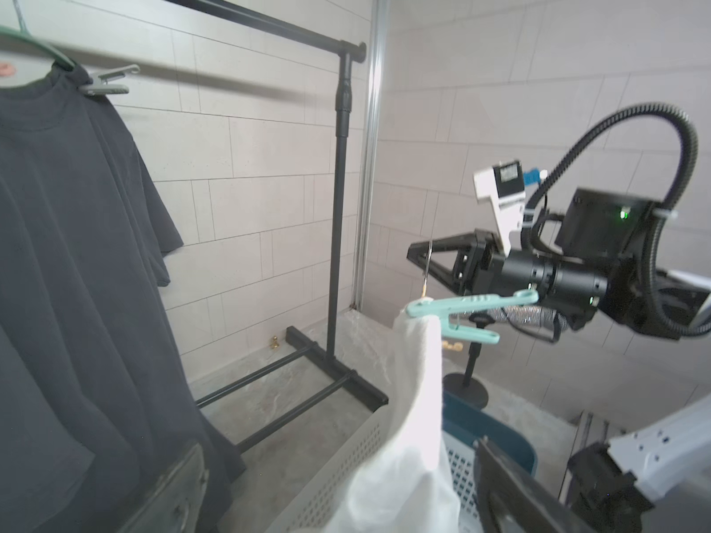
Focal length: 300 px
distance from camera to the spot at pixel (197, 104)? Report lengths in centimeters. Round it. It's about 58 cm away.
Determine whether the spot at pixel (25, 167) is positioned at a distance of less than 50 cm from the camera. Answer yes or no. yes
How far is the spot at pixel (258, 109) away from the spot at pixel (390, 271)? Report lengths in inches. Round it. 24 in or so.
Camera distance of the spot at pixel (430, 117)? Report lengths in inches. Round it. Roughly 33 in.
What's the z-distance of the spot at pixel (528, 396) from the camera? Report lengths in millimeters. It's roughly 817 mm from the lens.
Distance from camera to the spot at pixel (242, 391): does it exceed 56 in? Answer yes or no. no
